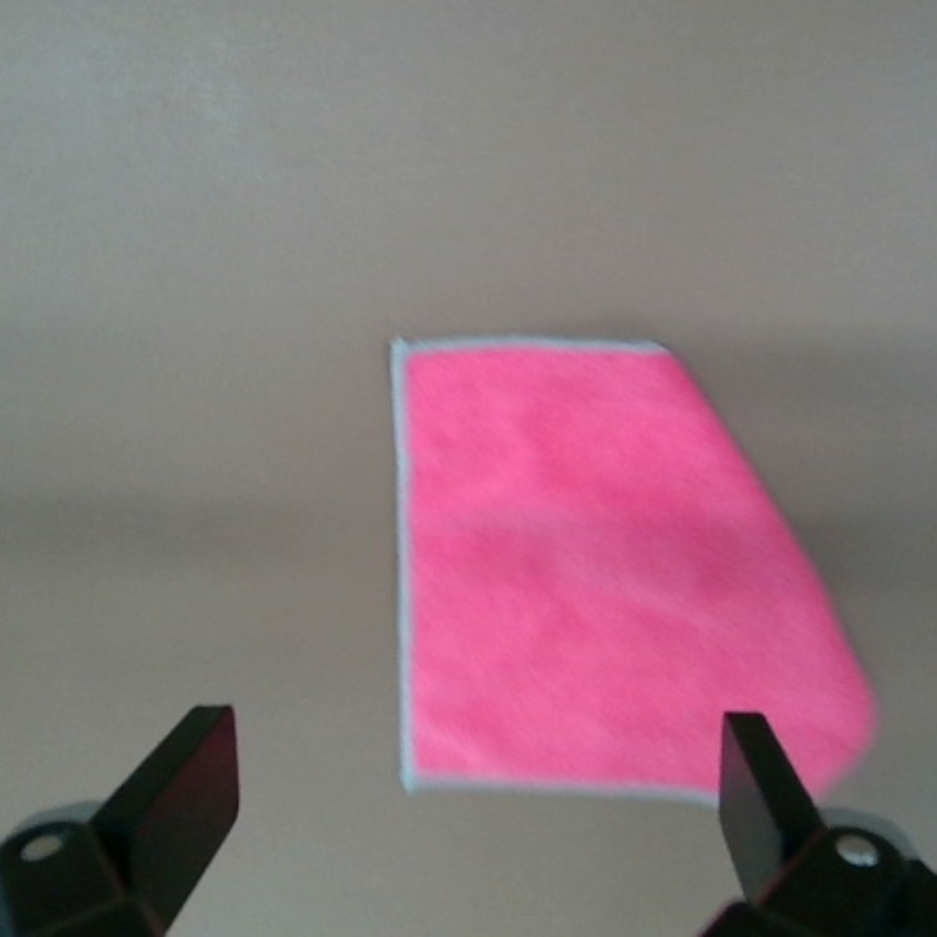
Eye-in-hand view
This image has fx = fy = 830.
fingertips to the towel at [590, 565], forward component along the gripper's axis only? 226 mm
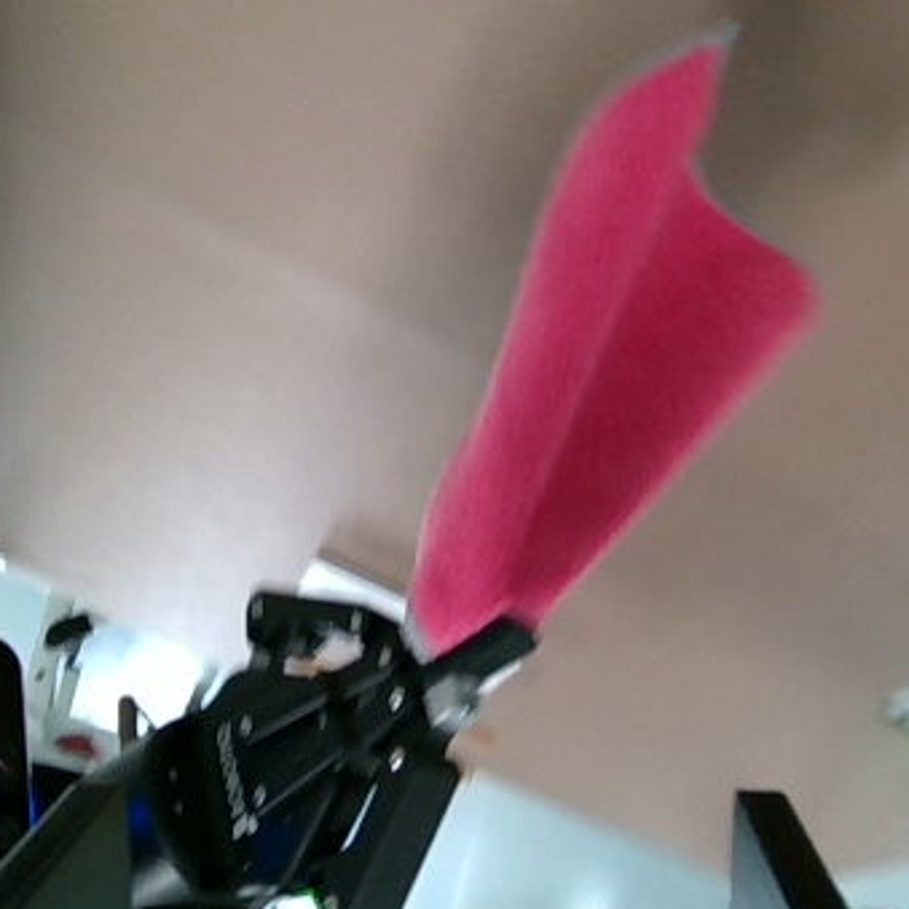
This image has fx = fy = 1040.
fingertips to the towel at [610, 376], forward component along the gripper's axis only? 307 mm
